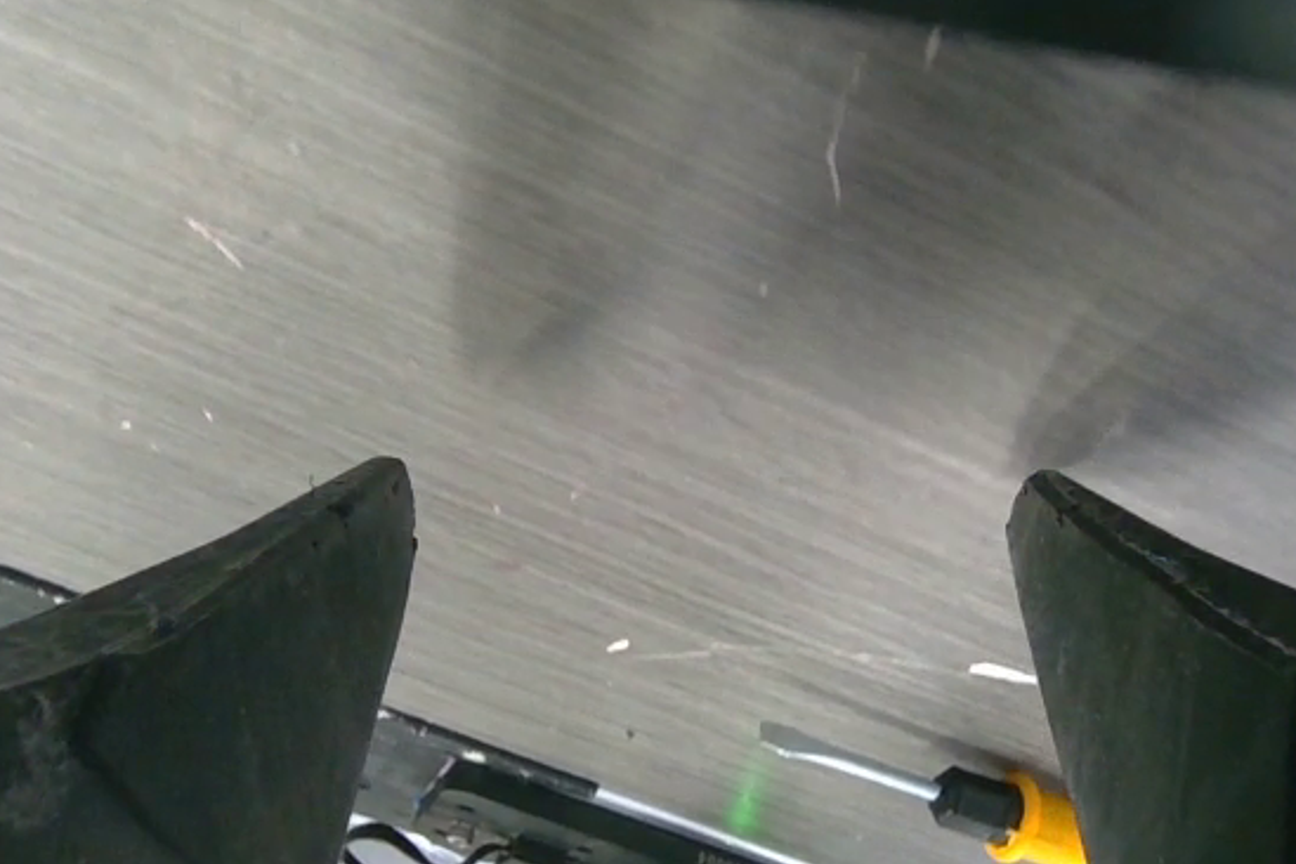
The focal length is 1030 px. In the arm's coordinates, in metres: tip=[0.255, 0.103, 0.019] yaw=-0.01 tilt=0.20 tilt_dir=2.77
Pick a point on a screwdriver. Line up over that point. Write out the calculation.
Screwdriver: at (1009, 813)
Spot straight below the gripper: (726, 418)
Error right in the picture: about 0.065 m
Error up in the picture: about -0.113 m
Picture right, in the arm's axes = (cos(yaw), sin(yaw)) = (cos(-0.01), sin(-0.01)) = (1.000, -0.010)
Picture up, in the arm's axes = (-sin(yaw), cos(yaw)) = (0.010, 1.000)
Move = error right * picture right + error up * picture up = 0.065 * (1.000, -0.010) + (-0.113) * (0.010, 1.000) = (0.064, -0.114) m
Goal = tip + move = (0.255, 0.103) + (0.064, -0.114) = (0.319, -0.011) m
Length of the move = sqrt(0.064^2 + (-0.114)^2) = 0.131 m
Lined up before the move (within 0.02 m)? 0.131 >= 0.02, so no
